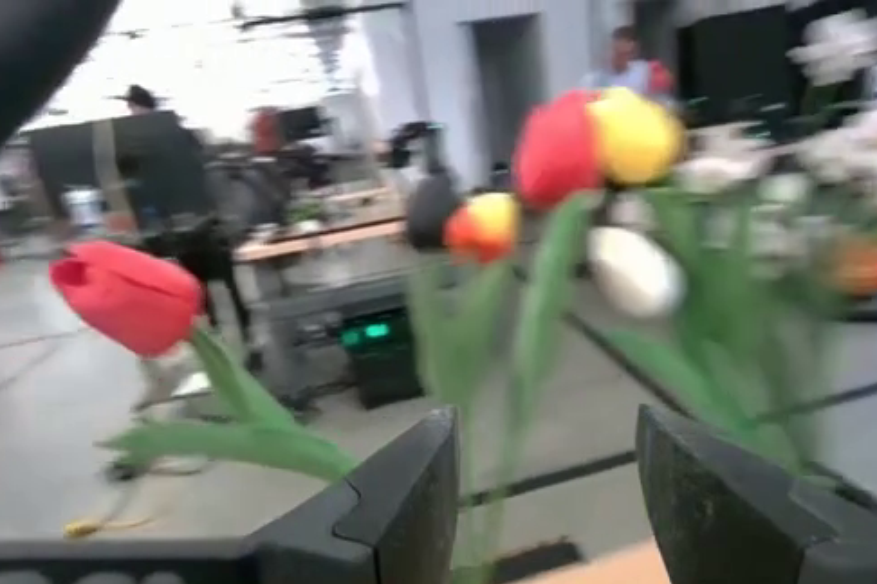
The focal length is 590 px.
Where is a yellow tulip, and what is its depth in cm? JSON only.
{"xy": [637, 127], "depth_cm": 26.5}
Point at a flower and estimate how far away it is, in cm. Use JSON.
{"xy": [637, 276], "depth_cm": 27.2}
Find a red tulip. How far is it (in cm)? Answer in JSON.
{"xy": [125, 289], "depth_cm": 20.0}
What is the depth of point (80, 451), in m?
2.844
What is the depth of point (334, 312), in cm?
287.8
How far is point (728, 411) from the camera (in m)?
0.305
